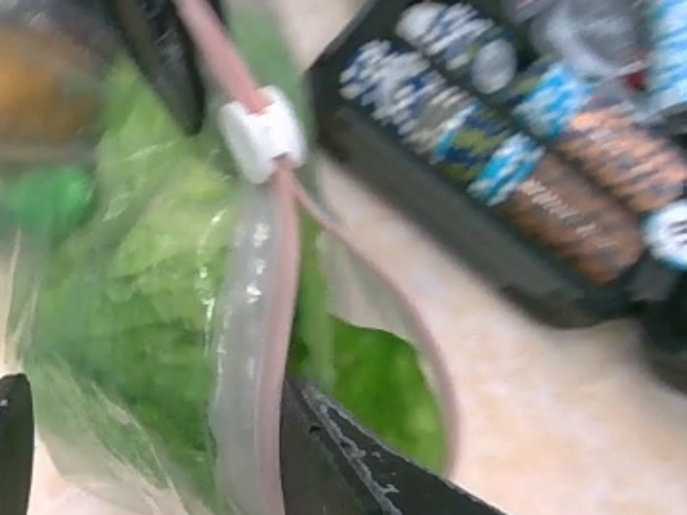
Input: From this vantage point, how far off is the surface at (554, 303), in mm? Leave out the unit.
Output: 468
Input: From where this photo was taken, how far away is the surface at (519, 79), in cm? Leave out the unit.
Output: 48.2
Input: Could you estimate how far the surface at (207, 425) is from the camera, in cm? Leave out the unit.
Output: 15.6
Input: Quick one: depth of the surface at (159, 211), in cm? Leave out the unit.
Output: 16.3
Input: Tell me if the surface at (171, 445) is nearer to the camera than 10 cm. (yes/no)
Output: no
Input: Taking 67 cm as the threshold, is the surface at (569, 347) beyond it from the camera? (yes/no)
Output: no
